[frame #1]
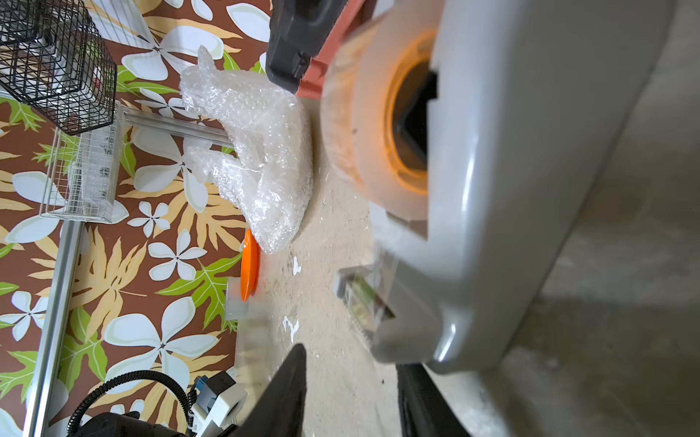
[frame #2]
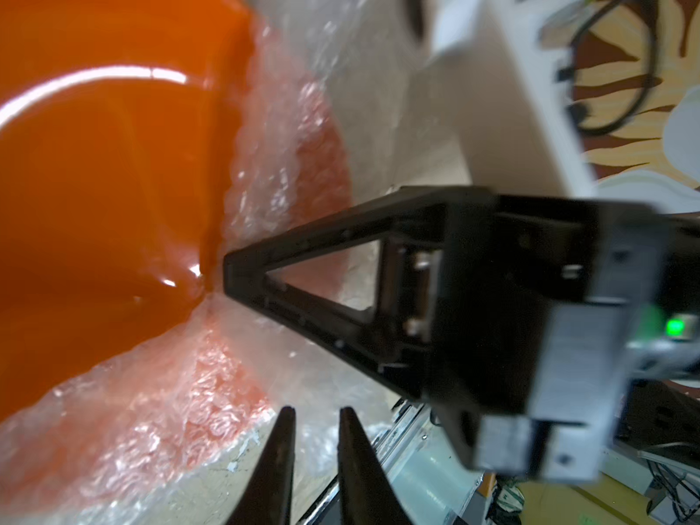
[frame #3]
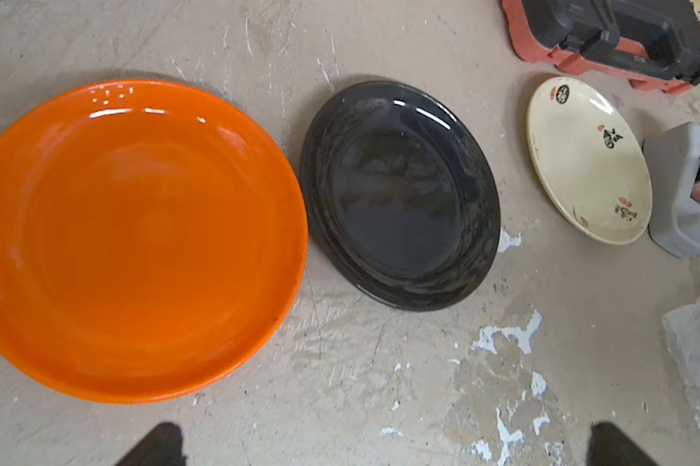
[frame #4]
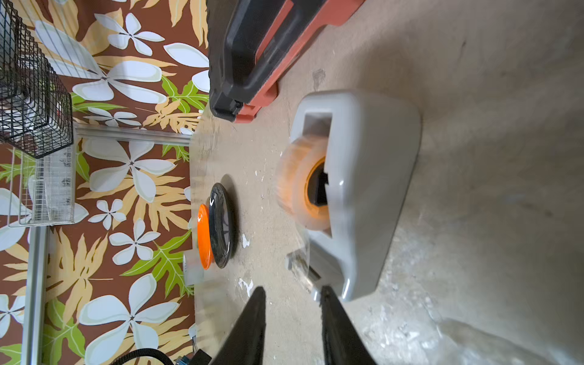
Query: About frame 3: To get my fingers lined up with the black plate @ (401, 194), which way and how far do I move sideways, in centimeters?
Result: To line the gripper up with the black plate @ (401, 194), it needs to move 1.0 cm to the right.
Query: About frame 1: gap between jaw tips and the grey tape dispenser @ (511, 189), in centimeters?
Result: From the end effector fingertips to the grey tape dispenser @ (511, 189) it is 7.8 cm.
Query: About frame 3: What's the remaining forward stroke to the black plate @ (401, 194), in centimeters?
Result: The along-axis distance from the fingertips to the black plate @ (401, 194) works out to 21.7 cm.
